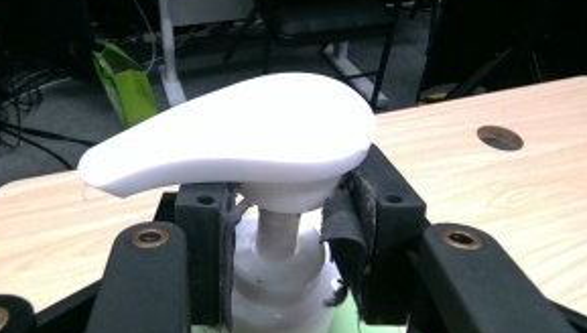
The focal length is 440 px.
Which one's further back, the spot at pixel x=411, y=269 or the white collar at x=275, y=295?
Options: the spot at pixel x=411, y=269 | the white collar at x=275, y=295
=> the white collar at x=275, y=295
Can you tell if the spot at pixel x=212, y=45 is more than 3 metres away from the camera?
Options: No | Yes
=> No
